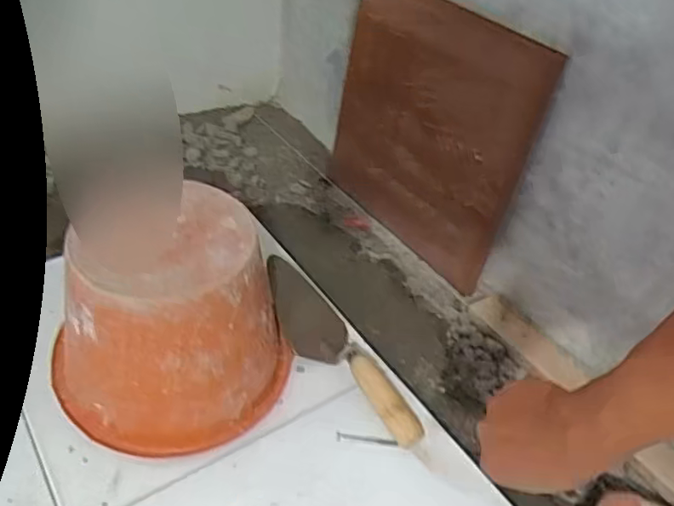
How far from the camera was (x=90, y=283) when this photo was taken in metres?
0.562

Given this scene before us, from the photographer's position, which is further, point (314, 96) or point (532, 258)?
point (314, 96)

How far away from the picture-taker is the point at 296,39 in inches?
53.80

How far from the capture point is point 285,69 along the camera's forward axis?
1419 millimetres

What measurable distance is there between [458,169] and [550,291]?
237 mm

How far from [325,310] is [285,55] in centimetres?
78.9

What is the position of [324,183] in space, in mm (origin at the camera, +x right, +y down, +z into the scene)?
(-25, -139, 1203)

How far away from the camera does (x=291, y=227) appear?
1058 mm

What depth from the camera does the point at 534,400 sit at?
0.485 m

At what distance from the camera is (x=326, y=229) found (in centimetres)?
107.8

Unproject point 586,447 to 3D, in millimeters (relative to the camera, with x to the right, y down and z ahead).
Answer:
(179, 139, 428)

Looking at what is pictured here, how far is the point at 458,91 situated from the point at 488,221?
0.693ft

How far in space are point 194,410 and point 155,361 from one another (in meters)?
0.082

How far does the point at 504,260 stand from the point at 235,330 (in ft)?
1.744

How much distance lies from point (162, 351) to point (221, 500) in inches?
6.83

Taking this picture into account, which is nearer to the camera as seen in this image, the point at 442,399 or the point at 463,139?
the point at 442,399

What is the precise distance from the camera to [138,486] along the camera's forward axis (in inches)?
24.75

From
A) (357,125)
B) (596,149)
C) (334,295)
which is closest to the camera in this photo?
(596,149)

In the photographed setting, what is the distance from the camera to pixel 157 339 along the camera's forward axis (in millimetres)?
576

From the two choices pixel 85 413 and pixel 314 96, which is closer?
pixel 85 413

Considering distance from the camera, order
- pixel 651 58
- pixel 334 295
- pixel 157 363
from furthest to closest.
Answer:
pixel 334 295 > pixel 651 58 > pixel 157 363

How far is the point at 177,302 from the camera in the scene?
561 millimetres

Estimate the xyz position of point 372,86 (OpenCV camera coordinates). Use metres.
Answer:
(0.064, -0.299, 1.076)
